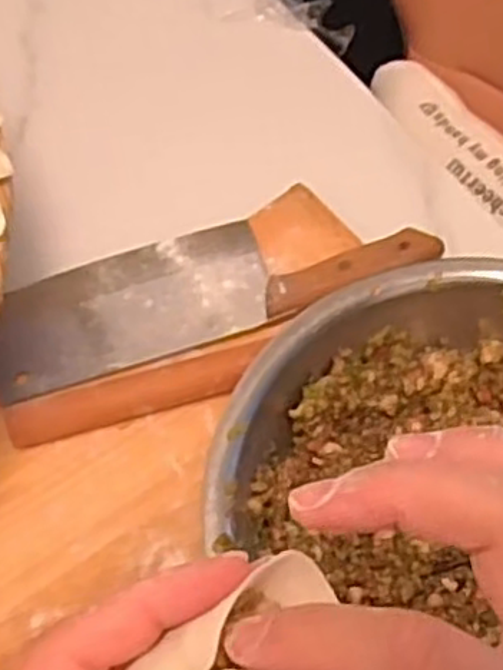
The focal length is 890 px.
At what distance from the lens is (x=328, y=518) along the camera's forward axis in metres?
0.19

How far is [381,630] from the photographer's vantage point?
173 mm

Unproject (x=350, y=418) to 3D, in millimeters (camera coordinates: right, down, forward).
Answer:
(60, 50, 533)

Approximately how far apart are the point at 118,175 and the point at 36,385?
189 mm

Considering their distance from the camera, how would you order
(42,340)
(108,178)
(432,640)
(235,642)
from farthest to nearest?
(108,178), (42,340), (235,642), (432,640)

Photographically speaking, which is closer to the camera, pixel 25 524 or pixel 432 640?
pixel 432 640

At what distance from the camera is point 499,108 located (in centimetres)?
79.1

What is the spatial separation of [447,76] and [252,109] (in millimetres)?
193

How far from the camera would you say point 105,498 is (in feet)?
1.81

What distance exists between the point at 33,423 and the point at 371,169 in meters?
0.31

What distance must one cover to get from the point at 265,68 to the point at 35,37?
18.0 centimetres

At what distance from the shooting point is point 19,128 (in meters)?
0.71

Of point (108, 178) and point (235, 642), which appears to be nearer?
point (235, 642)

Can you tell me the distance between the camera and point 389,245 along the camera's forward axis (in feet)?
1.95

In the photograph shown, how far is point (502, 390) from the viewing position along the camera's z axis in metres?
0.54

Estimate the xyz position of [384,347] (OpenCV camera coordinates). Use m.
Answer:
(0.081, 0.008, 0.541)

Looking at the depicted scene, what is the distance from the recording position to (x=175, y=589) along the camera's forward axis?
0.20 meters

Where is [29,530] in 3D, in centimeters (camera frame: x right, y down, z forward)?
(-13.5, 12.0, 54.8)

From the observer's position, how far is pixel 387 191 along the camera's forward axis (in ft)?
2.21

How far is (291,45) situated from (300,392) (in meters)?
0.33

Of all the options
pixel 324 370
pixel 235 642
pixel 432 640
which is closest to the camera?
pixel 432 640

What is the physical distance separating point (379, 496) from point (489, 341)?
0.38 metres

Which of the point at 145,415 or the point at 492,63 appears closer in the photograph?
the point at 145,415
